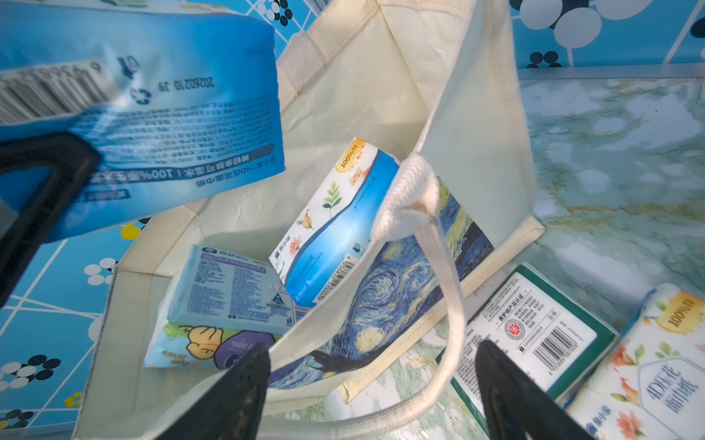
Input: If I wanted my jaws lined up with the loop handle at (450, 305), how far would I slide sideways?
Output: 0.051 m to the right
Input: What would it take, sideways and vertically, for the arm to point at the blue-and-white tissue pack at (171, 114)?
Output: 0.104 m to the left, 0.074 m up
